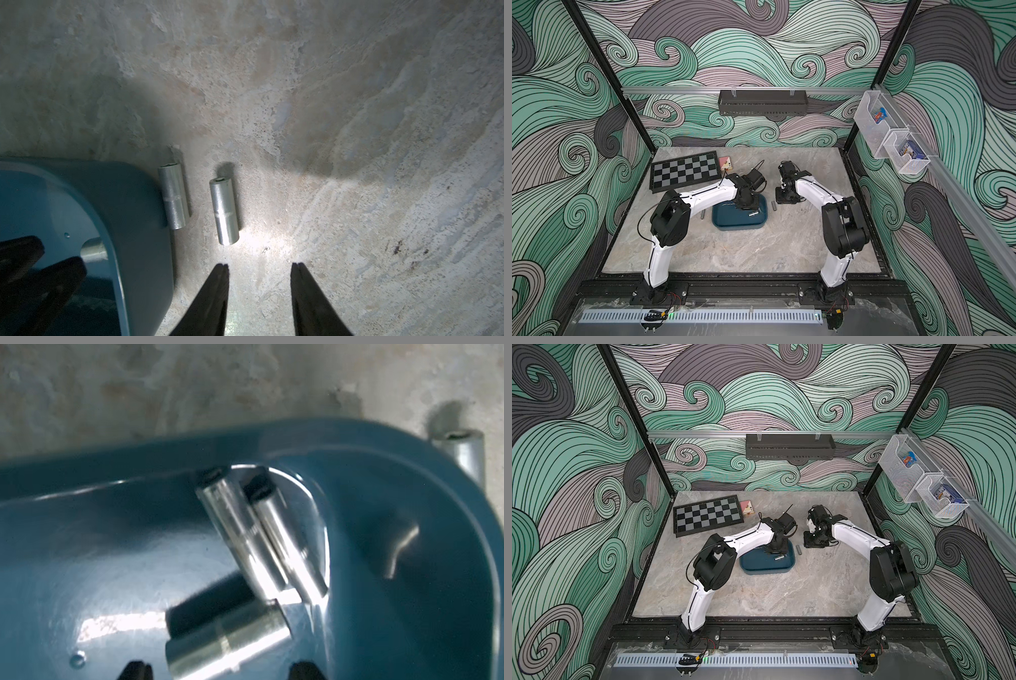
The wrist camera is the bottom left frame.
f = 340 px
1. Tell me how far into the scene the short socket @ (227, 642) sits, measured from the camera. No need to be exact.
Depth: 5 inches.
